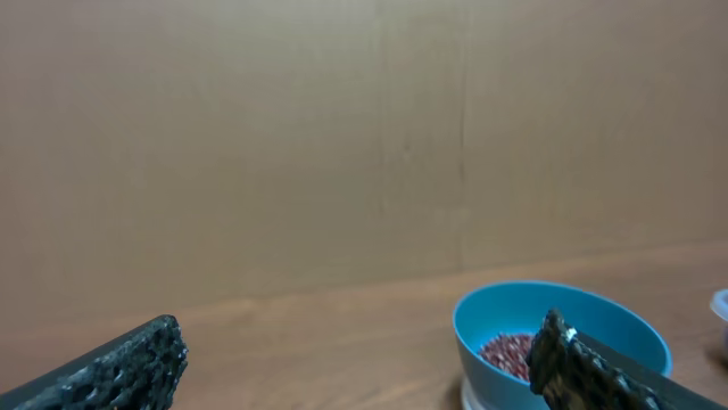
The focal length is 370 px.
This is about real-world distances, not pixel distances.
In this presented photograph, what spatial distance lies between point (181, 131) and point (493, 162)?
1.655 ft

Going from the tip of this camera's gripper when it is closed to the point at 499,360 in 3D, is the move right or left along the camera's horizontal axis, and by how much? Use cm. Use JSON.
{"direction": "right", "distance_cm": 13.0}

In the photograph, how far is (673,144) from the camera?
2.299 ft

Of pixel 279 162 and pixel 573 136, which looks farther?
pixel 573 136

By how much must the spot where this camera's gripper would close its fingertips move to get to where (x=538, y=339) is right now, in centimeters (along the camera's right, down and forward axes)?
(4.7, 0.2, 0.1)

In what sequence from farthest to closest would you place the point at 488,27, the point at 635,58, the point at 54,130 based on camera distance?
1. the point at 635,58
2. the point at 488,27
3. the point at 54,130

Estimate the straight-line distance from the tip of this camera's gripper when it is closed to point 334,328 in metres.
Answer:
0.444

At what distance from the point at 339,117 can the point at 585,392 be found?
53.7 cm

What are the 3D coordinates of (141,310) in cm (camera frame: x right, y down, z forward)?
(-35.8, 16.7, 58.7)

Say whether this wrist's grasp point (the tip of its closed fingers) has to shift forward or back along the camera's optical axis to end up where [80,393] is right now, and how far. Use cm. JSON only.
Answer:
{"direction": "back", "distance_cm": 3.3}

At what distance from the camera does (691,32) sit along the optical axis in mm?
650

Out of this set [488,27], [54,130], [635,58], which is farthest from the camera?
[635,58]

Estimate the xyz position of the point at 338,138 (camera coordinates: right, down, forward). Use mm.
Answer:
(-43, -106, 585)

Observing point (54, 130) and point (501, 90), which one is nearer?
point (54, 130)

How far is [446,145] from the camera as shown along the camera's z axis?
621 mm

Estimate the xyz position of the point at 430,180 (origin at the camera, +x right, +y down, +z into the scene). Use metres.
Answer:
(0.111, -0.043, 0.631)

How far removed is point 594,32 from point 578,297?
1.597ft

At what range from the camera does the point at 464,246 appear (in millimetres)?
671

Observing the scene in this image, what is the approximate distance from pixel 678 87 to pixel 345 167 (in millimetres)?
633

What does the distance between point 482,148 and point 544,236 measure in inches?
8.55

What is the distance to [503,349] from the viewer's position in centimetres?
37.1

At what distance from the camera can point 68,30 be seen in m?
0.482

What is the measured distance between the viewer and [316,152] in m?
0.584

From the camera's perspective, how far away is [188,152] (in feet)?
1.799

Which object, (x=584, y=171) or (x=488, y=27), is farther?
(x=584, y=171)

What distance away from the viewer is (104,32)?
491 mm

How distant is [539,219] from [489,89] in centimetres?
26.0
